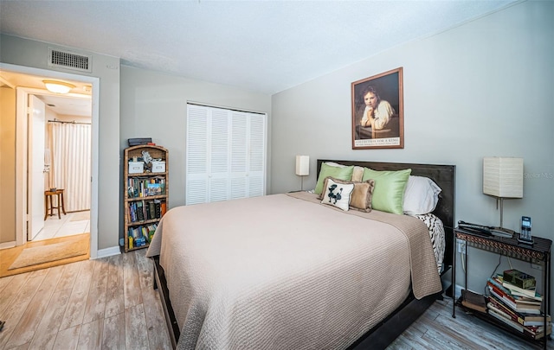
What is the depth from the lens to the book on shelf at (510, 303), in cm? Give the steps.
Opposite edges: (489, 286), (540, 308)
Physical size across the view ≈ 38.6 cm
Size in pixels = √((540 - 489)² + (308 - 286)²) = 56 px
Focal length ≈ 220 px
Distance from the camera = focal length · physical size / size in pixels = 220 · 38.6 / 56 = 151.6 cm
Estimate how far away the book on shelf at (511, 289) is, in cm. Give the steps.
Opposite edges: (488, 279), (540, 305)
Physical size across the view ≈ 42.3 cm
Size in pixels = √((540 - 488)² + (305 - 279)²) = 58 px
Distance from the camera = focal length · physical size / size in pixels = 220 · 42.3 / 58 = 160.4 cm
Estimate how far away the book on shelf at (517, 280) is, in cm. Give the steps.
Opposite edges: (502, 273), (535, 285)
Physical size across the view ≈ 25.9 cm
Size in pixels = √((535 - 502)² + (285 - 273)²) = 35 px
Distance from the camera = focal length · physical size / size in pixels = 220 · 25.9 / 35 = 162.8 cm
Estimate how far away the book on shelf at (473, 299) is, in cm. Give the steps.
Opposite edges: (460, 297), (486, 305)
Physical size across the view ≈ 22.5 cm
Size in pixels = √((486 - 460)² + (305 - 297)²) = 27 px
Distance from the camera = focal length · physical size / size in pixels = 220 · 22.5 / 27 = 183.3 cm
